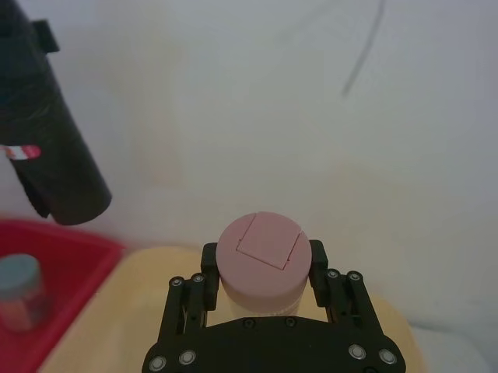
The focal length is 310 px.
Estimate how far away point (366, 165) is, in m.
0.331
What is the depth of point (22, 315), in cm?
33.3
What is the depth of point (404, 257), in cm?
38.4
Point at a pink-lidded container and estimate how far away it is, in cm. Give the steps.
Location: (263, 249)
Edges: (217, 264), (310, 262)
Size in the image = √((310 − 217)² + (264 − 262)²) = 93 px
Actual size ≈ 4.6 cm
Depth = focal length × actual size ÷ size in the image = 310 × 4.6 ÷ 93 = 15.3 cm
